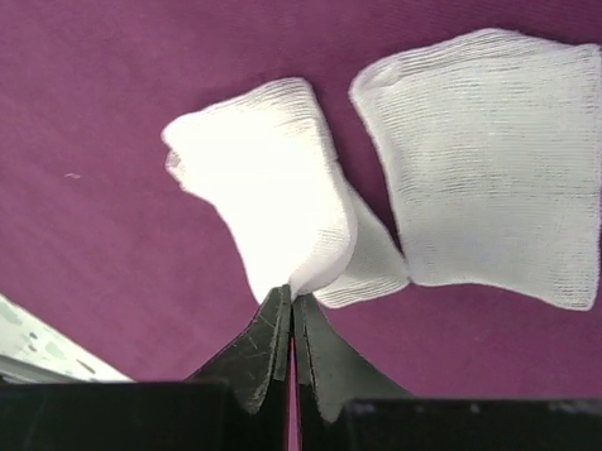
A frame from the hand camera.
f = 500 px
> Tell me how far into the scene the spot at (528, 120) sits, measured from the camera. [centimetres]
10.1 centimetres
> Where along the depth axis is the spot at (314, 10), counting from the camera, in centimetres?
10.7 centimetres
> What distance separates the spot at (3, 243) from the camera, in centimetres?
26.3 centimetres
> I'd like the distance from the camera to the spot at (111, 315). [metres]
0.272 metres
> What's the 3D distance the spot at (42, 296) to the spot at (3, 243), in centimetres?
4.7 centimetres
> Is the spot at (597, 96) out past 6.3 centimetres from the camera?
yes
